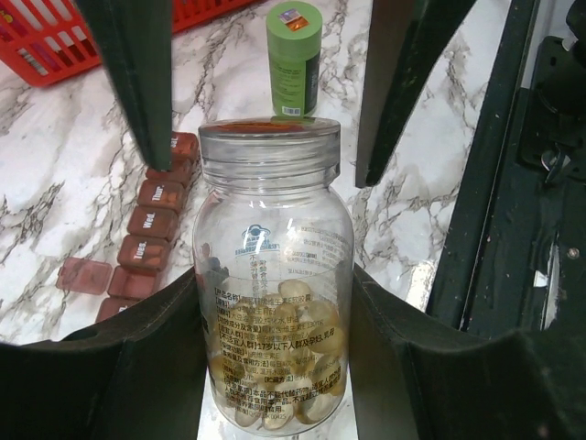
Q: How far is the spot at (480, 111) to the spot at (186, 24)?
A: 18.8 centimeters
B: 70.8 centimeters
C: 137.2 centimeters
D: 36.5 centimeters
A: D: 36.5 centimeters
Q: Find the distance between the spot at (200, 278) and the camera.
A: 21.9 centimeters
B: 10.6 centimeters
C: 45.4 centimeters
D: 93.9 centimeters
A: B: 10.6 centimeters
Q: Find the depth of the spot at (469, 277).
A: 19.3 centimeters
B: 33.0 centimeters
C: 96.5 centimeters
D: 56.4 centimeters
A: B: 33.0 centimeters
